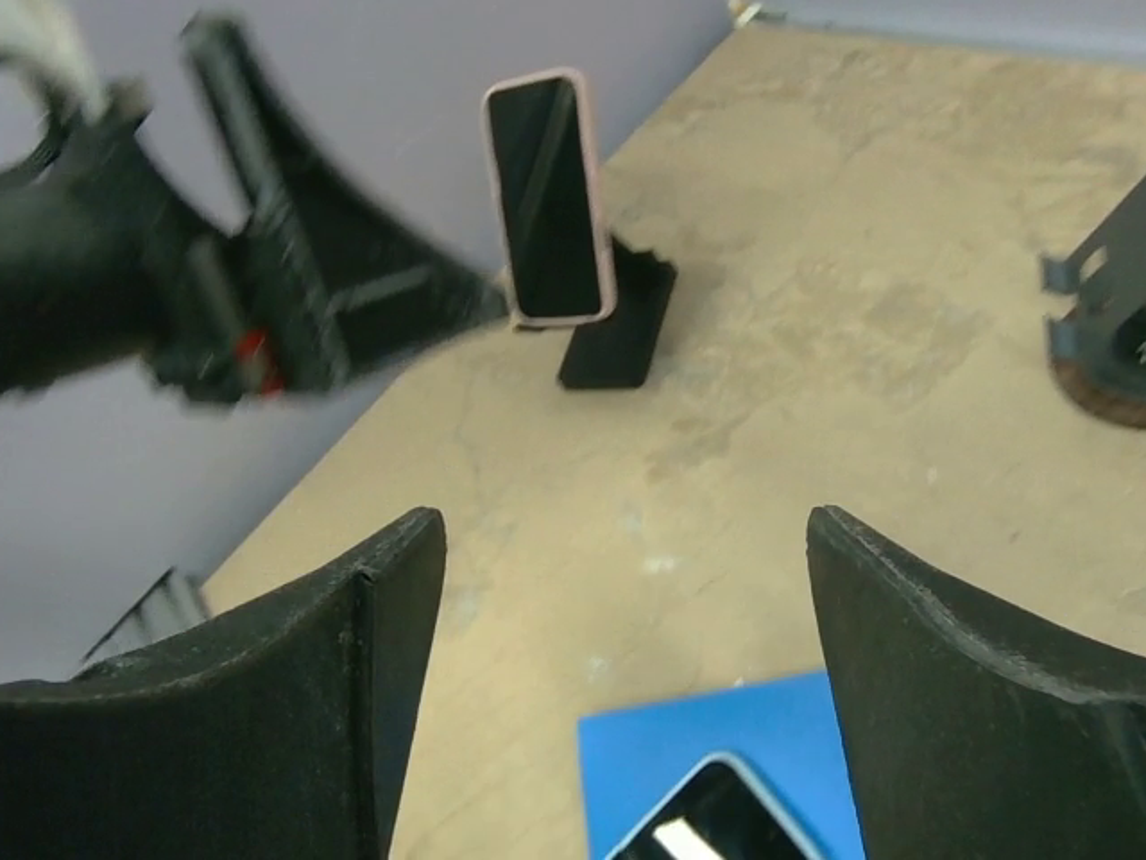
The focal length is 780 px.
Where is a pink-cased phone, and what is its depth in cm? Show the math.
Location: (547, 197)
Edge pixels: (531, 74), (569, 327)
Apparent span = √((569 - 531)² + (327 - 74)²) = 256 px
True span ≈ 15.4 cm
Distance = focal length · true span / apparent span = 780 · 15.4 / 256 = 46.9 cm
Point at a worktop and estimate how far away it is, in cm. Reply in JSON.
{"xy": [863, 359], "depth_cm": 47.7}
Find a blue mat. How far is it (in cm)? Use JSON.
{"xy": [701, 735], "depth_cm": 38.0}
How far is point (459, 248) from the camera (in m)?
0.681
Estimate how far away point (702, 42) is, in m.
0.758
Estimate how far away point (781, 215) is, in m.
0.575
